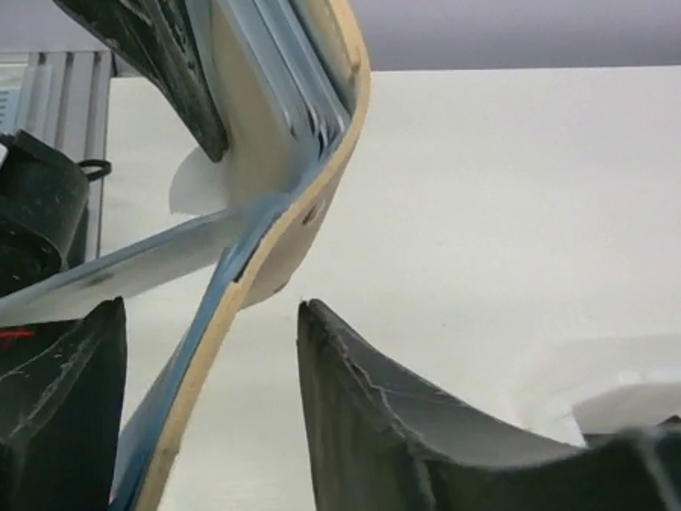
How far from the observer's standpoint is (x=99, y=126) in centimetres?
61.1

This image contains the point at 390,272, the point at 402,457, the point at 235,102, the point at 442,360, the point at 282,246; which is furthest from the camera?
the point at 390,272

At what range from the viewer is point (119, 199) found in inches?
22.27

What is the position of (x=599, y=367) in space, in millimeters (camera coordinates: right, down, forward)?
(194, 85, 548)

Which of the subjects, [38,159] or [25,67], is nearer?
[38,159]

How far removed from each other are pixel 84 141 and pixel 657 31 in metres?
0.645

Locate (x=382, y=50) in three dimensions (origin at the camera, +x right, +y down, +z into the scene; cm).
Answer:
(4.5, -23.0, 75.0)

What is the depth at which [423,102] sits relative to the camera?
702 millimetres

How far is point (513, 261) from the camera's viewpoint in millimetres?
596

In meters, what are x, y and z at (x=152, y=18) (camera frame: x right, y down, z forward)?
(-0.046, -0.058, 0.153)

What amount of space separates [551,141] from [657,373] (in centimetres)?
30.0

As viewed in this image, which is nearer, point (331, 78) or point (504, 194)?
point (331, 78)

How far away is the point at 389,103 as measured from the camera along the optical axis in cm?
69.2

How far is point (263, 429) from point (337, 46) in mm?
394

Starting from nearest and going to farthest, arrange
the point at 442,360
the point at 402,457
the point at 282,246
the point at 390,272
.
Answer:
the point at 402,457 → the point at 282,246 → the point at 442,360 → the point at 390,272

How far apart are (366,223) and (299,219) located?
485 millimetres

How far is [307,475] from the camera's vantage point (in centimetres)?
45.5

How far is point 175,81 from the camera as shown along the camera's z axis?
0.159 metres

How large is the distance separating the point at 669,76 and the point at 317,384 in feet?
2.558

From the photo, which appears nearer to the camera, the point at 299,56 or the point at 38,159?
the point at 299,56

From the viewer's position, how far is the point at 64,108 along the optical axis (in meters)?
0.618

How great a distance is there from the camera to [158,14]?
0.147m

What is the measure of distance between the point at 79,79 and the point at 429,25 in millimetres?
383
